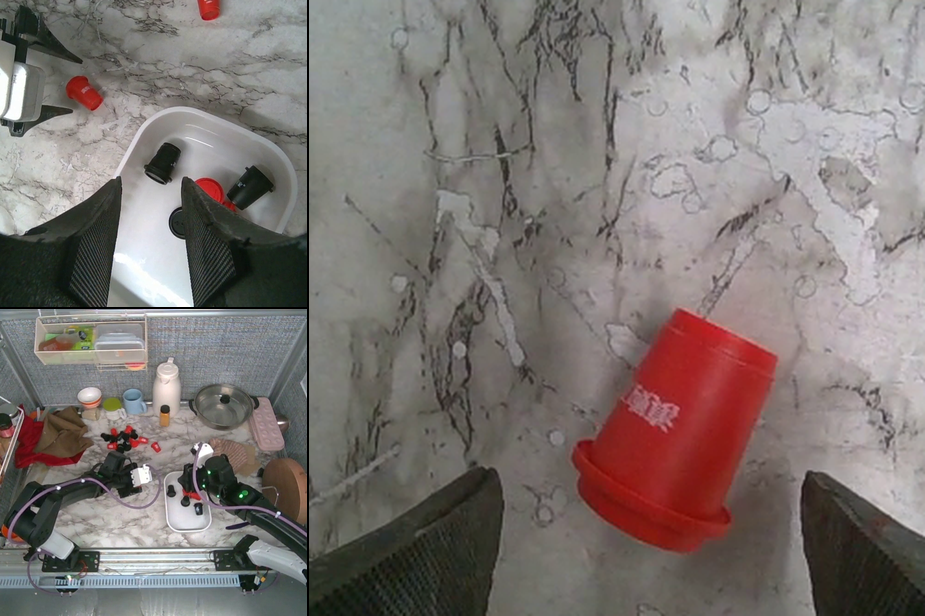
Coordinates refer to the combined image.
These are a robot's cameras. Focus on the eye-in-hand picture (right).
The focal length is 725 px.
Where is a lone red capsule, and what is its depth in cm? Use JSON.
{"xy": [677, 437], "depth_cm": 13.6}
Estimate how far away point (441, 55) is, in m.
0.17
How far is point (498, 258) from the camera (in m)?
0.18
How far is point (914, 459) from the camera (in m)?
0.15
